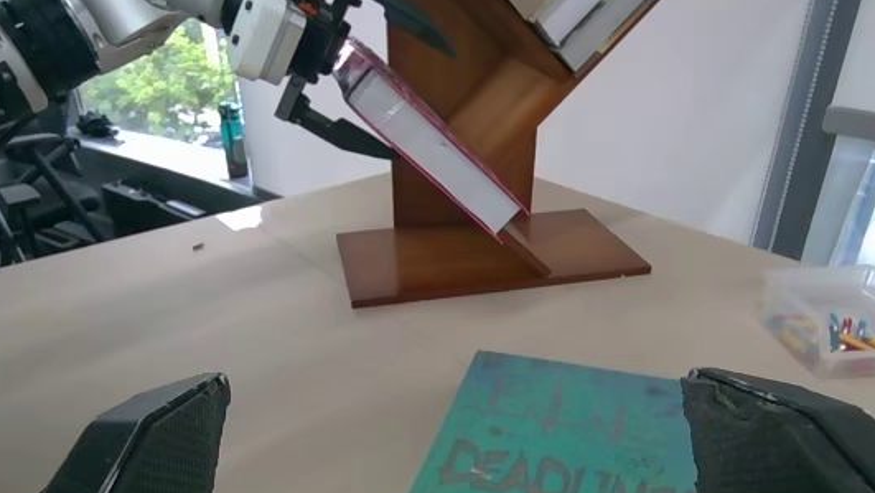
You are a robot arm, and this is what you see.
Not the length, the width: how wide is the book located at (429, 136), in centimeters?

Looks like 3.3 cm.

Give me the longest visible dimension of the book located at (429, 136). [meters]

0.161 m end to end.

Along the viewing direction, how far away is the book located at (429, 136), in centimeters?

That's 41.7 cm.

